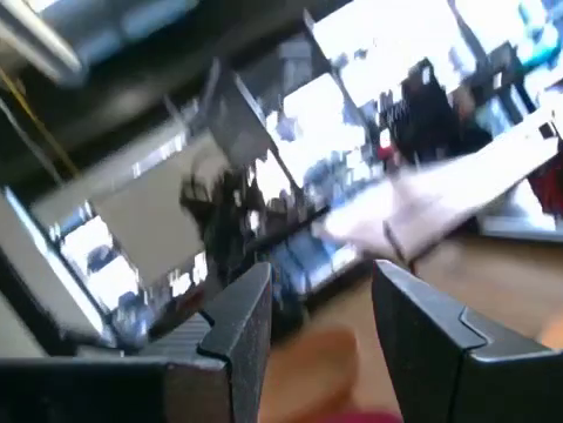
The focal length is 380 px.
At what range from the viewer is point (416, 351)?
0.248 ft

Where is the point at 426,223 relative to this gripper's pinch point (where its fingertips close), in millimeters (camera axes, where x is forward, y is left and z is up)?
(262, -130, 7)

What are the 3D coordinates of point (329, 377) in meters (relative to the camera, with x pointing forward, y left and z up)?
(0.524, -0.066, -0.230)

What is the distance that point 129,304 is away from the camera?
3.150 metres

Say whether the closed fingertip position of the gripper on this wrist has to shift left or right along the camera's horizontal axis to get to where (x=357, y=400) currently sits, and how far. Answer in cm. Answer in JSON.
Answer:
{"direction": "right", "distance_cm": 7.7}

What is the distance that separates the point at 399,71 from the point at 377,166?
0.826 meters

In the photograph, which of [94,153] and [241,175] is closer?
[241,175]

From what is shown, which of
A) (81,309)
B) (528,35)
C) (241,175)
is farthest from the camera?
(528,35)

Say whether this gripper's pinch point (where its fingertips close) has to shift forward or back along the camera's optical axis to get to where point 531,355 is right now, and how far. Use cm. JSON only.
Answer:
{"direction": "back", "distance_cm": 5.8}

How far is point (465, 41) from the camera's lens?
301.0 cm

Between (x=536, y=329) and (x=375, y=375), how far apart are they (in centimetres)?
18.7

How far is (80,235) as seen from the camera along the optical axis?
3.138 metres

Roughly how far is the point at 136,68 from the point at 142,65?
0.186 ft

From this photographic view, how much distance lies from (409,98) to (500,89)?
0.670 m

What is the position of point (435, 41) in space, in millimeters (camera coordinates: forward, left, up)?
(3055, -1251, 1374)

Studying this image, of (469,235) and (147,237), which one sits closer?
(469,235)

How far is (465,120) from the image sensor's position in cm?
280.8

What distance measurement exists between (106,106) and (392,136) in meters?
2.334

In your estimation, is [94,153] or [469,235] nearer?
[469,235]

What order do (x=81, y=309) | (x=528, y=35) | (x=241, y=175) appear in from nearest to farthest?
1. (x=241, y=175)
2. (x=81, y=309)
3. (x=528, y=35)

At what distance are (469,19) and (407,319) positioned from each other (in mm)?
3601

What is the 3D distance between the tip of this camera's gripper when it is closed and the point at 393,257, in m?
0.286

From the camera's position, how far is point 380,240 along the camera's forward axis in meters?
0.426

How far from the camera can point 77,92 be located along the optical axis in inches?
122.98

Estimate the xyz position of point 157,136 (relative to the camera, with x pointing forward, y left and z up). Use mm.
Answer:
(3192, 1033, 622)

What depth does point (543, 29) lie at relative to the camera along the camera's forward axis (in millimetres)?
2985

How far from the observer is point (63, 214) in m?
3.122
